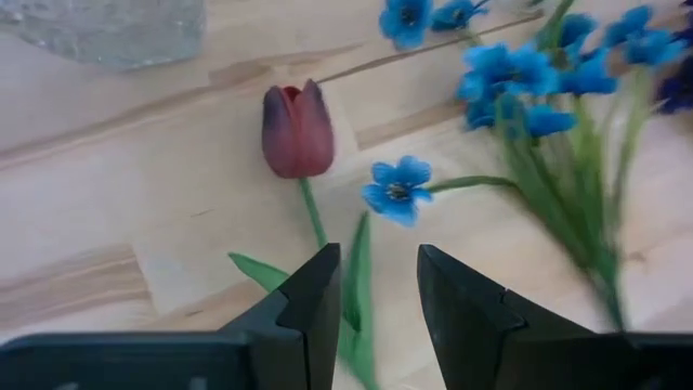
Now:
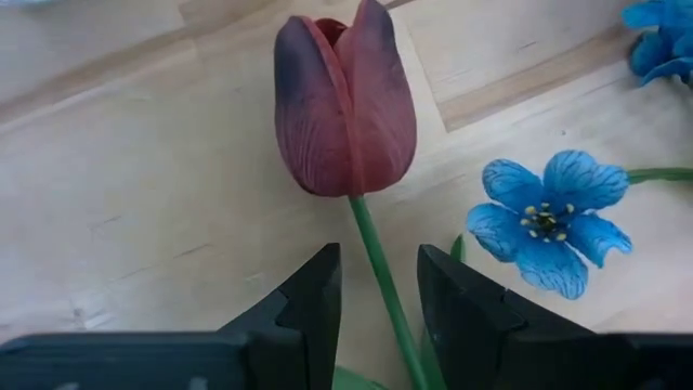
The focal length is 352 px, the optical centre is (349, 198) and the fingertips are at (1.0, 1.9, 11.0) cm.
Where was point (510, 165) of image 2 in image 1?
[383, 164]
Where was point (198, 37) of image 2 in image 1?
[217, 90]
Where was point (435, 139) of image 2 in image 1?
[352, 154]
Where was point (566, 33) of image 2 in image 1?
[426, 99]
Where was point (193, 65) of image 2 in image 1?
[214, 106]
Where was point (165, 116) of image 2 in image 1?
[195, 133]
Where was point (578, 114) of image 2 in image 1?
[438, 144]
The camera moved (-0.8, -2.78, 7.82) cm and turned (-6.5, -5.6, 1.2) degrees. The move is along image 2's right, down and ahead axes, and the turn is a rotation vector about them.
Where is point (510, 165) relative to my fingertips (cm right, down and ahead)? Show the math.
Match in image 1: (383, 164)
Lens distortion: small
Without the rotation = (383, 164) rotated by (6.5, 5.6, -1.2) degrees = (418, 121)
Disparity in x = 418 - 510 = -92 px
Pixels from centre = 418 - 349 = 69 px
Depth = (focal length * move right - pixels from centre * move ahead) / disparity = (352 * (-0.8) - 69 * 7.82) / (-92) = (-281.6 - 539.58) / (-92) = -821.18 / (-92) = 8.9 cm
Right of the camera = (x - centre x) * depth / focal length = (510 - 349) * 8.9 / 352 = 4.1 cm
Down from the camera = (y - centre y) * depth / focal length = (165 - 198) * 8.9 / 352 = -0.8 cm
From the fingertips = (right, down, depth) - fingertips = (4.1, -0.8, 8.9) - (1.0, 1.9, 11.0) = (3.1, -2.7, -2.1) cm
Between the fingers? no
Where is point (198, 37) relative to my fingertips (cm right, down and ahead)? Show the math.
Match in image 1: (217, 90)
Lens distortion: small
Without the rotation = (217, 90) rotated by (6.5, 5.6, -1.2) degrees = (248, 51)
Disparity in x = 248 - 198 = 50 px
Pixels from centre = 248 - 349 = -101 px
Depth = (focal length * move right - pixels from centre * move ahead) / disparity = (352 * (-0.8) - (-101) * 7.82) / 50 = (-281.6 - (-789.82)) / 50 = 508.22 / 50 = 10.2 cm
Right of the camera = (x - centre x) * depth / focal length = (198 - 349) * 10.2 / 352 = -4.4 cm
Down from the camera = (y - centre y) * depth / focal length = (37 - 198) * 10.2 / 352 = -4.7 cm
From the fingertips = (right, down, depth) - fingertips = (-4.4, -4.7, 10.2) - (1.0, 1.9, 11.0) = (-5.4, -6.6, -0.8) cm
Between the fingers? no
